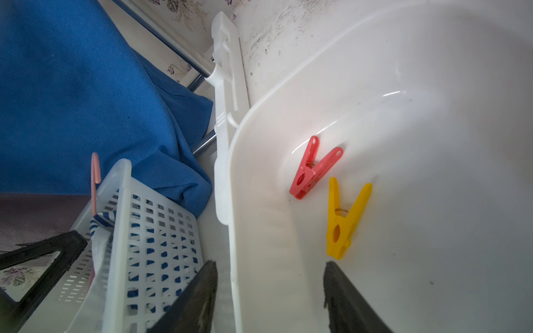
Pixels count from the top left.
> Test item: indicate whether the small yellow plastic clothespin at pixel (341, 226) is located left or right of the gripper.
With respect to the fingers, the small yellow plastic clothespin at pixel (341, 226) is located on the right.
> Test item: indicate whether the shallow translucent white plastic tub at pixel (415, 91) is located left or right of the gripper.
With respect to the fingers, the shallow translucent white plastic tub is located on the right.
> Test item: indicate whether the red clothespin at pixel (309, 172) is located left or right of the gripper.
With respect to the fingers, the red clothespin at pixel (309, 172) is located on the right.
> Where along the depth axis is the shallow translucent white plastic tub, counting from the camera? Roughly is fine.
The range from the camera to the shallow translucent white plastic tub is 14 cm.
> In the camera's picture, would you move the gripper up or down to point at the shallow translucent white plastic tub?
To be aimed dead at the shallow translucent white plastic tub, I should move in my camera view up.
